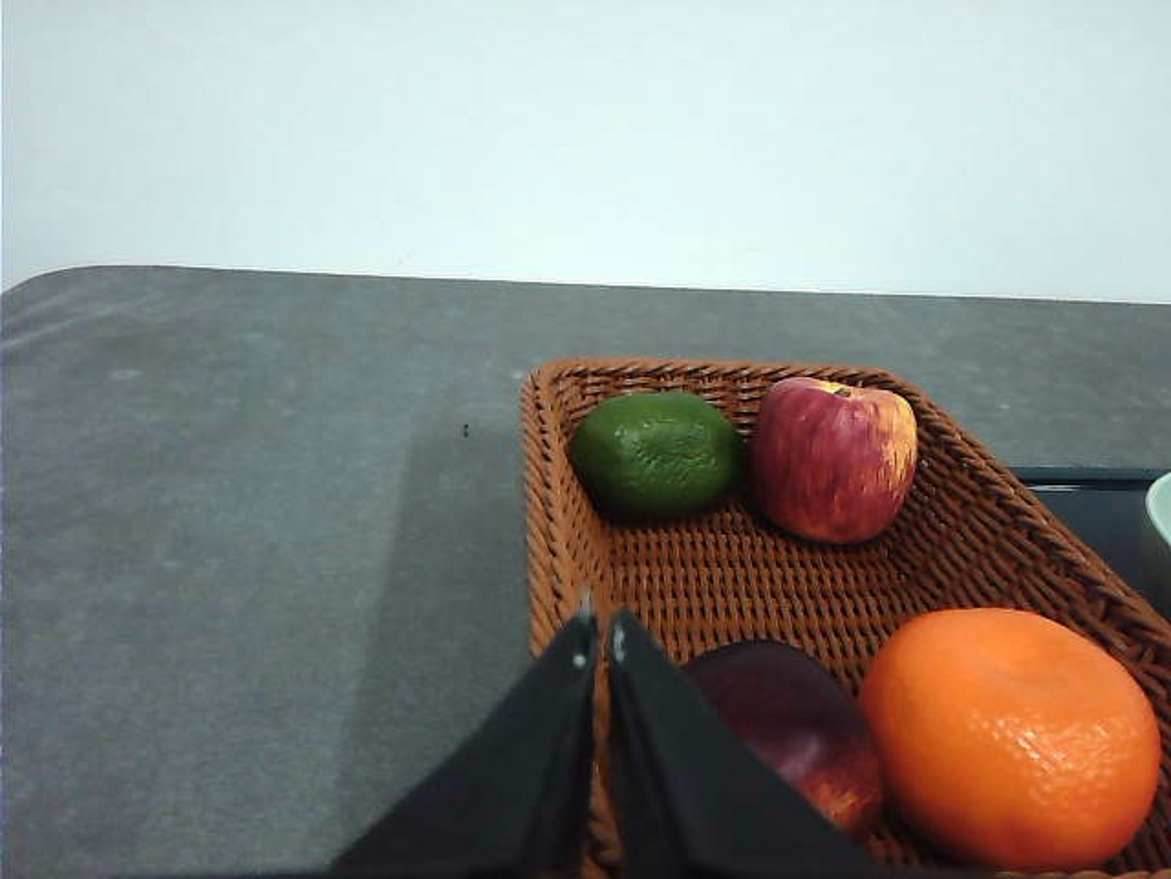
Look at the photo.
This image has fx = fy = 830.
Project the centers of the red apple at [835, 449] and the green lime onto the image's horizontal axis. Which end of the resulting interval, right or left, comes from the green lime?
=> left
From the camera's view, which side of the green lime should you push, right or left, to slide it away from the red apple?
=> right
